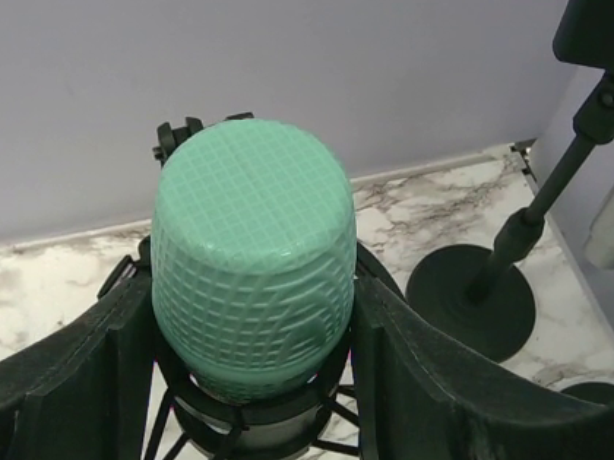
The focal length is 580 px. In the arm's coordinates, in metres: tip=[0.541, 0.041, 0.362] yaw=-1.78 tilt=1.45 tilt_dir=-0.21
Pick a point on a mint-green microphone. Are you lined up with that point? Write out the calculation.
Mint-green microphone: pixel (253, 248)
Where the gripper would land if it went straight down: (255, 292)
Offset right in the picture ~ 0.003 m
Offset up in the picture ~ -0.018 m, ignoring height (the point only appears above the landing spot because of the viewpoint)
Picture right, in the arm's axes = (cos(yaw), sin(yaw)) = (cos(-1.78), sin(-1.78)) = (-0.208, -0.978)
Picture up, in the arm's axes = (-sin(yaw), cos(yaw)) = (0.978, -0.208)
Move = offset right * picture right + offset up * picture up = 0.003 * (-0.208, -0.978) + (-0.018) * (0.978, -0.208) = (-0.018, 0.001) m
Goal = tip + move = (0.541, 0.041) + (-0.018, 0.001) = (0.523, 0.042) m
Distance to move = sqrt((-0.018)**2 + 0.001**2) = 0.018 m
Lined up (within 0.02 m)? 0.018 < 0.02, so yes
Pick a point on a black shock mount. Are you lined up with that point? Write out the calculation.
Black shock mount: pixel (247, 449)
Where the gripper would land if it went straight down: (255, 292)
Offset right in the picture ~ -0.003 m
Offset up in the picture ~ -0.034 m
Picture right, in the arm's axes = (cos(yaw), sin(yaw)) = (cos(-1.78), sin(-1.78)) = (-0.208, -0.978)
Picture up, in the arm's axes = (-sin(yaw), cos(yaw)) = (0.978, -0.208)
Move = offset right * picture right + offset up * picture up = -0.003 * (-0.208, -0.978) + (-0.034) * (0.978, -0.208) = (-0.033, 0.010) m
Goal = tip + move = (0.541, 0.041) + (-0.033, 0.010) = (0.508, 0.051) m
Distance to move = sqrt((-0.033)**2 + 0.010**2) = 0.034 m
Lined up (within 0.02 m)? 0.034 >= 0.02, so no
